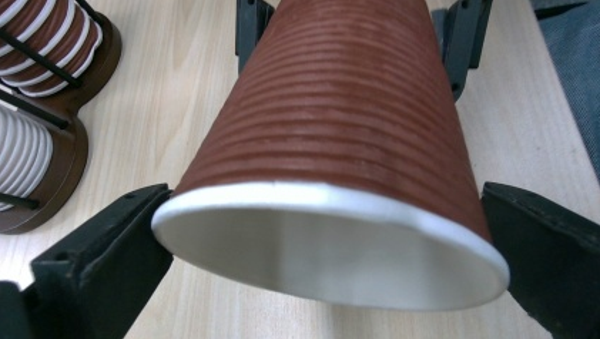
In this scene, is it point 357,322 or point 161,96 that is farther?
point 161,96

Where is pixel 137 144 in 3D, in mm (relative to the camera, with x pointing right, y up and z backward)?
(-123, 19, -233)

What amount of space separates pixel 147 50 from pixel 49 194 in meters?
0.14

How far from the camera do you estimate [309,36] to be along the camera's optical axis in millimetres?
72

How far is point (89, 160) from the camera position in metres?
0.24

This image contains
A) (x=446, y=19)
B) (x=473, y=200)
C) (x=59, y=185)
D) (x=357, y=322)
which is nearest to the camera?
(x=473, y=200)

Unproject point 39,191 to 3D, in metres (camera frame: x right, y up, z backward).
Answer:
(-0.190, -0.016, -0.223)

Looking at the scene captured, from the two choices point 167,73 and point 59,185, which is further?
point 167,73

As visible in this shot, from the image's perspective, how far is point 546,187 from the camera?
0.16 meters

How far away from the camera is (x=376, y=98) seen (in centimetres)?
5.8

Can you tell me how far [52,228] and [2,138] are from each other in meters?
0.07

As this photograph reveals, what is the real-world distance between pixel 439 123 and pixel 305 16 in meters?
0.04

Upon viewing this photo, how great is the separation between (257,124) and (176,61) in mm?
233

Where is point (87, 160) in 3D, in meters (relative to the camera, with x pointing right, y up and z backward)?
(-0.166, 0.007, -0.240)

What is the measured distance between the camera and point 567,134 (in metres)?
0.17

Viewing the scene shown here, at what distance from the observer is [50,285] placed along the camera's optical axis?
0.178 ft

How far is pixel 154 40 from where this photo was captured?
0.27 metres

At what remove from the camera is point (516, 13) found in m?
0.20

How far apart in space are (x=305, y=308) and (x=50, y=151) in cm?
22.1

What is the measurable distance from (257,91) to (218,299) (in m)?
0.15

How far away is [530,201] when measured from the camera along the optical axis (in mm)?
72

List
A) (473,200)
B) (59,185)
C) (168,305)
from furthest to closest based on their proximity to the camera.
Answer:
(59,185) → (168,305) → (473,200)

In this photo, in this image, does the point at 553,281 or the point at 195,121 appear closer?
the point at 553,281
